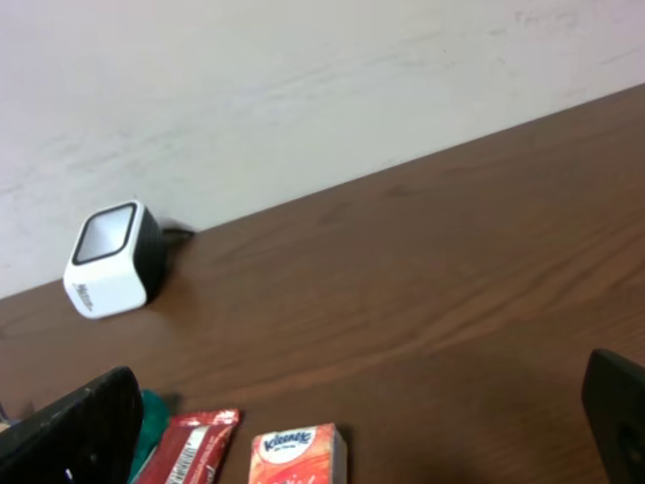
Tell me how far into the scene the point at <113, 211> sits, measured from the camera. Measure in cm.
55.2 cm
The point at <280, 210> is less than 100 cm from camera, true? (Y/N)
Y
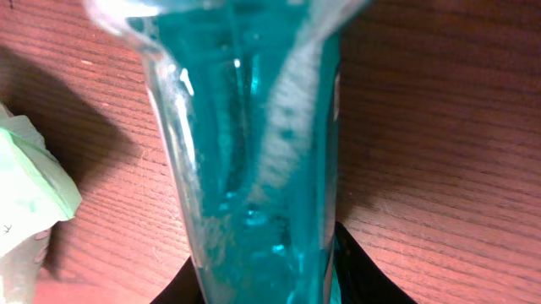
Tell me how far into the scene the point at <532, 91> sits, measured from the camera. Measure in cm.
7.9 cm
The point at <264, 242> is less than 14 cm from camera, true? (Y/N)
Y
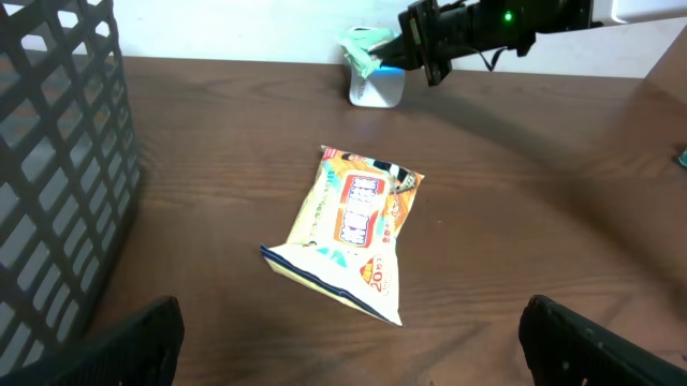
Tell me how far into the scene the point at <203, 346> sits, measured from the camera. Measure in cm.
27.6 cm
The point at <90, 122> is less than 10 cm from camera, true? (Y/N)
N
